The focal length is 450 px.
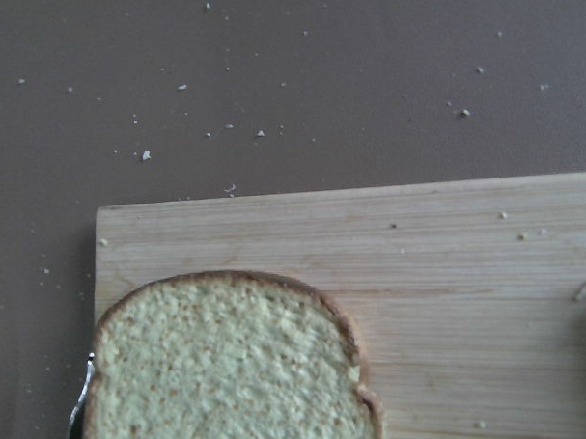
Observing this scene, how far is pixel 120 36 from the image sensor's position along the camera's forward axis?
22.8cm

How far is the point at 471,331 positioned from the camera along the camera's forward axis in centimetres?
15.4

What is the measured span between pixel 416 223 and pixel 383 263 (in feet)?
0.063

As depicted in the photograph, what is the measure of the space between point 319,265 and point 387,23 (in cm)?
10.9

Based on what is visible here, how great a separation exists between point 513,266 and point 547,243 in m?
0.014

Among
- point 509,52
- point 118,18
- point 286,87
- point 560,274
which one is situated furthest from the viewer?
point 118,18

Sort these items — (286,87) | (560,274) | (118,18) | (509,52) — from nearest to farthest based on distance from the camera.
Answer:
1. (560,274)
2. (509,52)
3. (286,87)
4. (118,18)

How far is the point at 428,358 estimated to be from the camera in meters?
0.157

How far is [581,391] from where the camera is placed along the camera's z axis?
14.4cm

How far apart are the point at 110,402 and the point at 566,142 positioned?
0.198 meters

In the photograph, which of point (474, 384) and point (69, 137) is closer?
point (474, 384)

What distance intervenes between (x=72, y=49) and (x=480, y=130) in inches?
8.12

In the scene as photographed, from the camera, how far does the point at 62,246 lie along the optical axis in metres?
0.225

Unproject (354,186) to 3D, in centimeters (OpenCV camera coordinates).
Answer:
(2.6, -1.4, 18.8)

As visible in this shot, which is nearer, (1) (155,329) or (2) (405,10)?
(1) (155,329)

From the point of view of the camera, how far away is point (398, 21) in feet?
0.627

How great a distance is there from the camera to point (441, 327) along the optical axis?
0.157m

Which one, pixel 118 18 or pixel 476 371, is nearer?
pixel 476 371

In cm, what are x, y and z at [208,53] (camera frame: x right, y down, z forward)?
(-4.1, -7.9, 21.4)

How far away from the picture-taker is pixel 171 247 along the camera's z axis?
18.8 centimetres

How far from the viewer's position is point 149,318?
0.547 ft

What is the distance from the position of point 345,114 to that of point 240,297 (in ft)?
0.297

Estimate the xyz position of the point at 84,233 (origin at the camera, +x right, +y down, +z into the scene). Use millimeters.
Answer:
(-103, 7, 222)
